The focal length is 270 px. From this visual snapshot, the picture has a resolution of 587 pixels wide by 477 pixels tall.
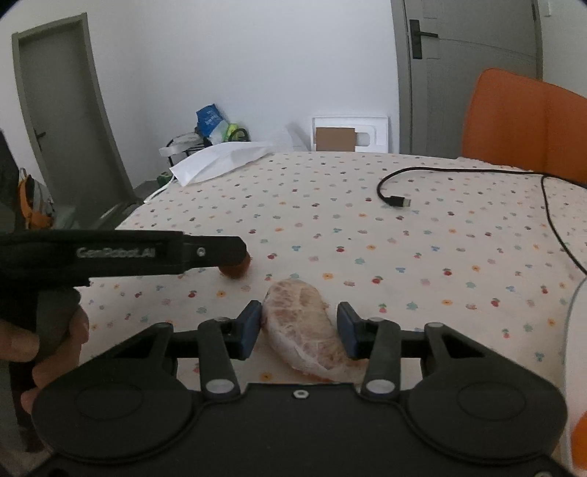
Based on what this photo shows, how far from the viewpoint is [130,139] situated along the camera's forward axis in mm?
2090

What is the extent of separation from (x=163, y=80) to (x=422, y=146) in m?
1.904

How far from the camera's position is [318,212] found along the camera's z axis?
0.271 m

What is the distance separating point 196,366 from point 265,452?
0.129 meters

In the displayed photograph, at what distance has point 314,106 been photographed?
148.3 cm

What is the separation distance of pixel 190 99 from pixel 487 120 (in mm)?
1919

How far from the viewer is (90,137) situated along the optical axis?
173.6 centimetres

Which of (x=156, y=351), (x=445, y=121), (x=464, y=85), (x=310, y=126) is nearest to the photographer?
(x=156, y=351)

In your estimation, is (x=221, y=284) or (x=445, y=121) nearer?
(x=221, y=284)

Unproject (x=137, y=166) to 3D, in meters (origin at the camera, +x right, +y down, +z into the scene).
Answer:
(-1.572, -0.727, 2.213)

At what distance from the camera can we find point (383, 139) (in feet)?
4.693

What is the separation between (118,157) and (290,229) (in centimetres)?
260.9

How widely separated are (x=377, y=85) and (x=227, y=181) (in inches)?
51.57

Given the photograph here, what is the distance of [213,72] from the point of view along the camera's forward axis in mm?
1517

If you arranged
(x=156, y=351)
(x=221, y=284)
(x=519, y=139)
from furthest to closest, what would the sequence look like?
(x=519, y=139) → (x=221, y=284) → (x=156, y=351)

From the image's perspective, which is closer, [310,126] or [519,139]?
[519,139]

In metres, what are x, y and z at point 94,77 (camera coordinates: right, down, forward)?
(-1.878, -1.497, 1.596)

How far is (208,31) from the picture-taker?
4.363 ft

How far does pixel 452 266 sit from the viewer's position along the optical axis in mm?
185

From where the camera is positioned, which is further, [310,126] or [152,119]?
[152,119]

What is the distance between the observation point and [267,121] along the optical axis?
1.637 metres

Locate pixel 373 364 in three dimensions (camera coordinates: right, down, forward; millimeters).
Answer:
(19, 33, 66)

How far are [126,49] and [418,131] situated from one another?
236.7cm
